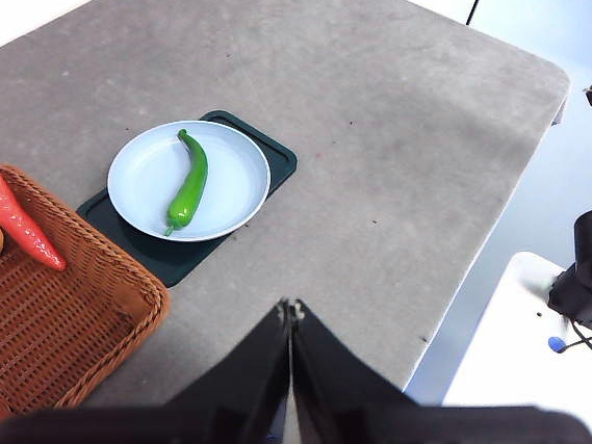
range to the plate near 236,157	0.649m
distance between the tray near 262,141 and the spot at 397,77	0.277m
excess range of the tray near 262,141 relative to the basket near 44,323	0.188m
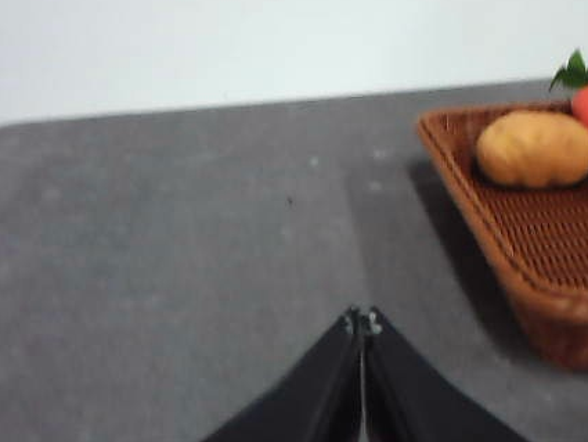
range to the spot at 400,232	0.468m
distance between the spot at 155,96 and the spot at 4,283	0.353m
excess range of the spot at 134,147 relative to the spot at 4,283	0.205m
